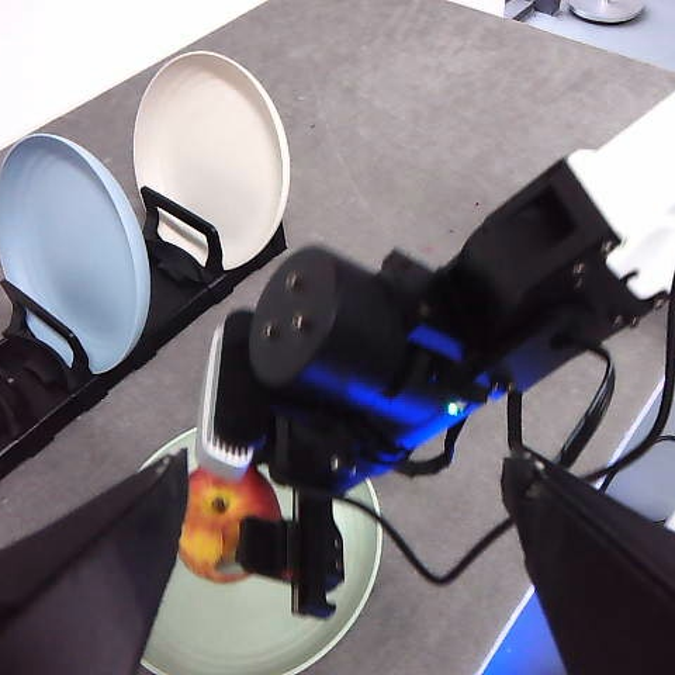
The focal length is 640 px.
In the camera on the hand, the apple is how much up or down from the gripper center line (cm)?
=> down: 11.9
In the camera on the hand, the green plate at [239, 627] is how much up or down from the gripper center line (cm)?
=> down: 26.8
With 30 centimeters more along my pointing direction, would I still be short of the apple? True or false?
=> false
How much lateral travel brings the tool tip in line with the green plate (cm)?
=> left: 7.4
To grab the apple, do I steer left or right?
=> left
